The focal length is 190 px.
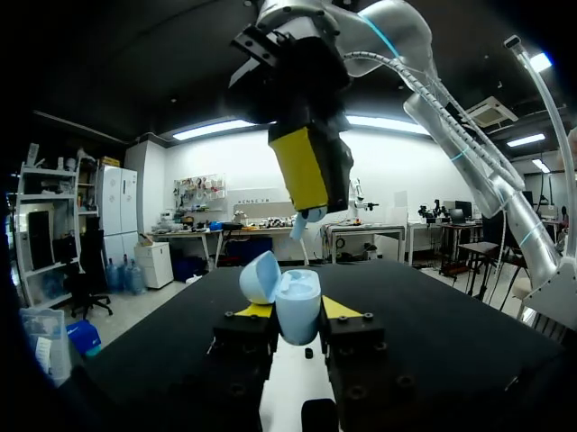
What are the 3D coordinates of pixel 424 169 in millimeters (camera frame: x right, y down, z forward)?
(2405, -1125, 3062)

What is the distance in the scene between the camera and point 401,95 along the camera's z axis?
246.4 centimetres

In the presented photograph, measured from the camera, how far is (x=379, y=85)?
239.6 cm

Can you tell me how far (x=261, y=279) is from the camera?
0.095 metres

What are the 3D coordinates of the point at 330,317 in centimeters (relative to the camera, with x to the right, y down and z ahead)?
(1.3, 4.2, 8.0)

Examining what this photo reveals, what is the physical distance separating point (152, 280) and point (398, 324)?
2807mm

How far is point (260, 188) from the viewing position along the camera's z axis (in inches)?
120.25

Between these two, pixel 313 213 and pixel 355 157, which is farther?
pixel 355 157

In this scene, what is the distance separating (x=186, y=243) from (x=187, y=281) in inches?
43.17

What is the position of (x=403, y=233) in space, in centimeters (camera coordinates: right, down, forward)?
(135.2, 9.2, 228.1)

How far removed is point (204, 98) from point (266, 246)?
2.856 m

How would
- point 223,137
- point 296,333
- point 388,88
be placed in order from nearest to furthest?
point 296,333 → point 388,88 → point 223,137

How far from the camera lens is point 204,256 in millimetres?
2875

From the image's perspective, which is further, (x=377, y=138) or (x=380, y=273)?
(x=377, y=138)

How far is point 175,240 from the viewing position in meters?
2.857

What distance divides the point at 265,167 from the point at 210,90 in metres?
1.800

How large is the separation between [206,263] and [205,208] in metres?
0.978

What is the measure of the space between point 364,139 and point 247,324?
3610 millimetres

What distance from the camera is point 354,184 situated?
8.907ft

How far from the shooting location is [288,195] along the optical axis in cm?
305.7

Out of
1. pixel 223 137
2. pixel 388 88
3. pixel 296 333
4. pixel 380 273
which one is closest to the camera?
pixel 296 333

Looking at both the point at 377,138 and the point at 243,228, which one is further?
the point at 377,138

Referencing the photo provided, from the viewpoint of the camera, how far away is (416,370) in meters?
0.149
